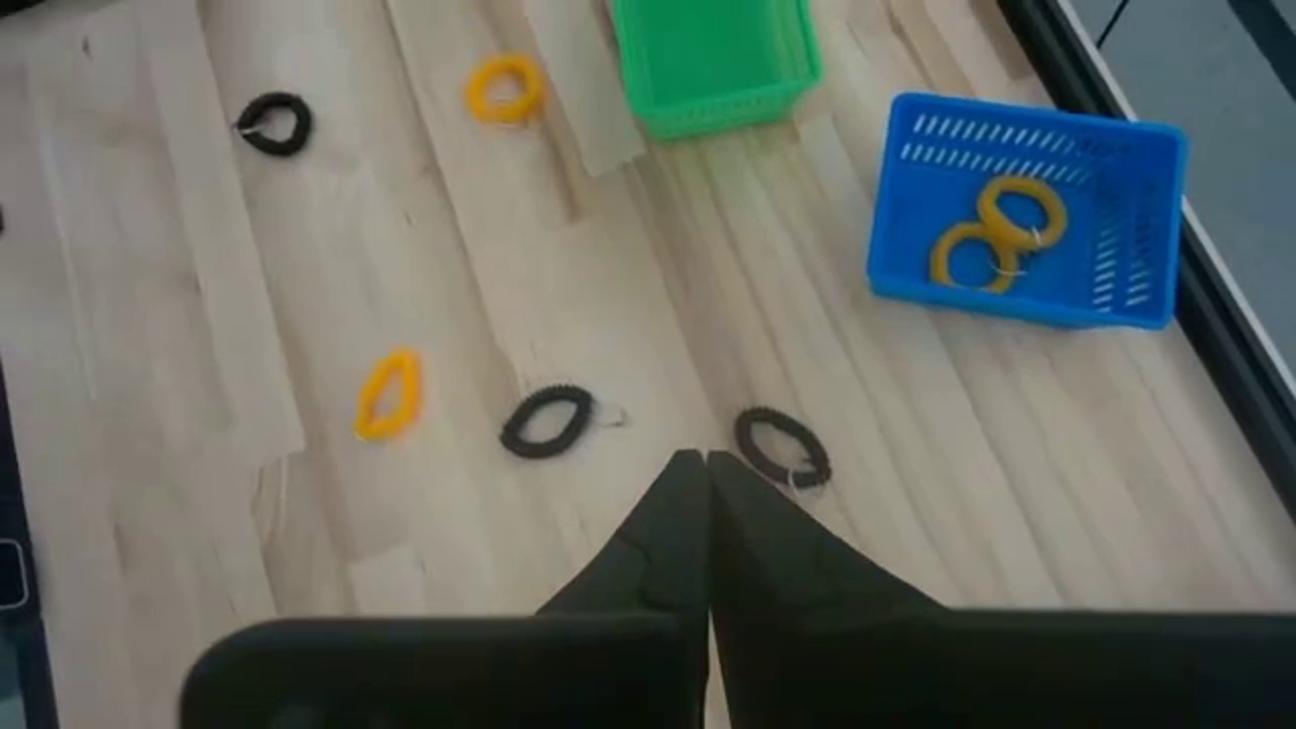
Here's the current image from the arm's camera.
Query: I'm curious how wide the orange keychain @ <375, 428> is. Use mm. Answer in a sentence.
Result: The real width of the orange keychain @ <375, 428> is roughly 39 mm.
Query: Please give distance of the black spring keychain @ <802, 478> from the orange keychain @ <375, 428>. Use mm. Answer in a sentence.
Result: The estimated distance from the orange keychain @ <375, 428> to the black spring keychain @ <802, 478> is 268 mm.
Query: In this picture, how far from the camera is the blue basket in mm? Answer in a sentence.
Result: The z-distance from the camera to the blue basket is 383 mm.
